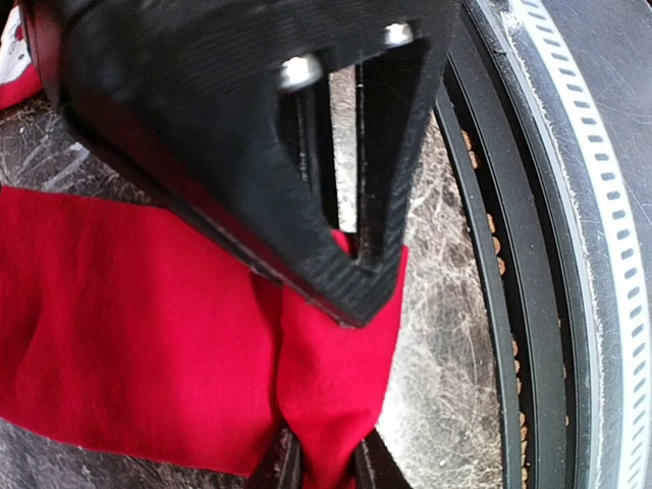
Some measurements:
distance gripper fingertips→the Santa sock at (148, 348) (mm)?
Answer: 56
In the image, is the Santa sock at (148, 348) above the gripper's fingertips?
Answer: yes
